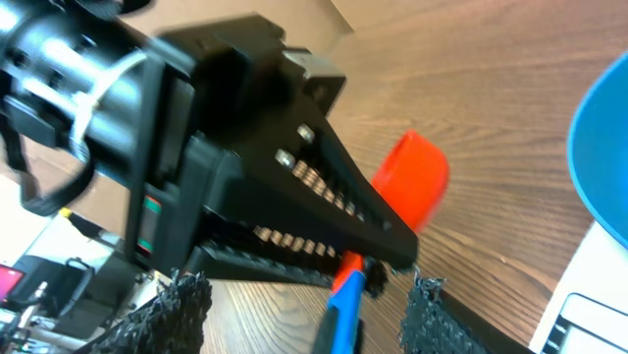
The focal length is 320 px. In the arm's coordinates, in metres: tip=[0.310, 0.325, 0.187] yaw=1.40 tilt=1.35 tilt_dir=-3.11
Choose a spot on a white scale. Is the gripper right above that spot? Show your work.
White scale: at (589, 320)
Spot straight below the gripper: (328, 303)
Error right in the picture ≈ 0.059 m
Error up in the picture ≈ 0.036 m (as if seen from straight overhead; perspective puts the point's pixel below the landing spot)
Picture right, in the arm's axes = (cos(yaw), sin(yaw)) = (cos(1.40), sin(1.40)) = (0.170, 0.985)
Picture up, in the arm's axes = (-sin(yaw), cos(yaw)) = (-0.985, 0.170)
Move = error right × picture right + error up × picture up = 0.059 × (0.170, 0.985) + 0.036 × (-0.985, 0.170) = (-0.025, 0.064) m
Goal = tip + move = (0.310, 0.325) + (-0.025, 0.064) = (0.285, 0.389) m
Distance to move = √((-0.025)² + 0.064²) = 0.069 m
Lined up (within 0.02 m)? 0.069 ≥ 0.02, so no
